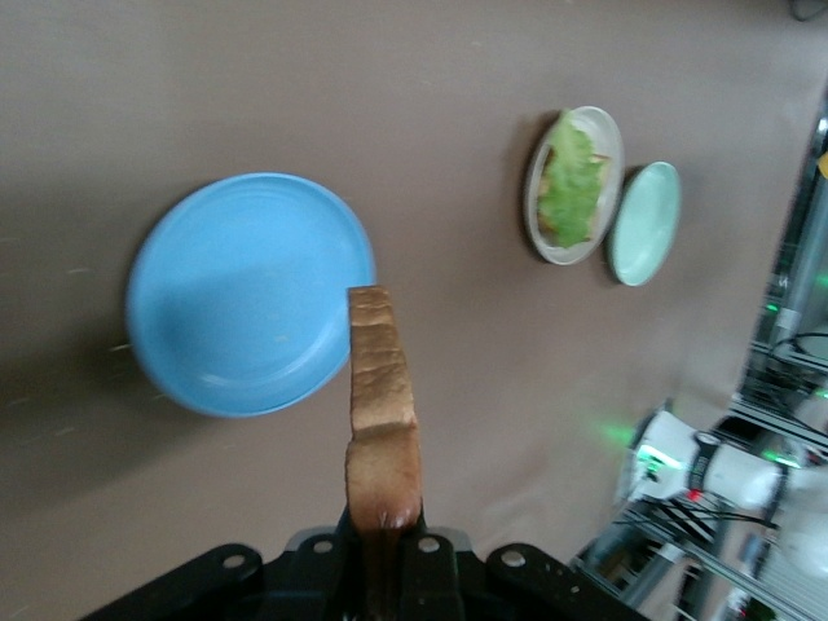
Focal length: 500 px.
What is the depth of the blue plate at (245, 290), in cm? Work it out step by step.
Real span ≈ 19.7 cm
Opposite edges: (203, 413), (289, 174)
Apparent span = √((289 − 203)² + (413 − 174)²) = 254 px
Distance from the camera = focal length × real span / apparent span = 500 × 19.7 / 254 = 38.8 cm
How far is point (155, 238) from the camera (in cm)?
33.1
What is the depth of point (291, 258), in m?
0.422
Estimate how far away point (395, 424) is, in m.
0.136
